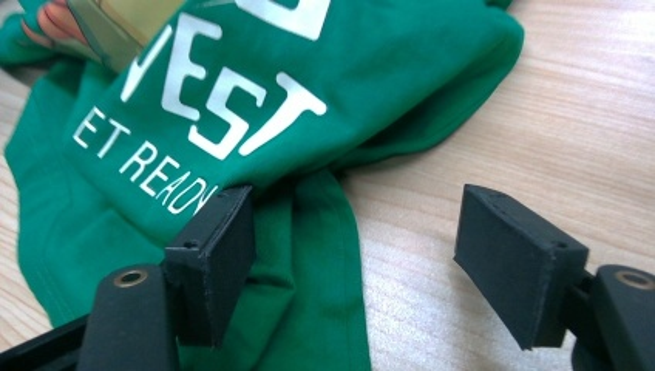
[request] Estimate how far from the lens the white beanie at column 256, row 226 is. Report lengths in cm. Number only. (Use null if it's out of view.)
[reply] null
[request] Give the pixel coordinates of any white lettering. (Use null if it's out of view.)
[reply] column 224, row 99
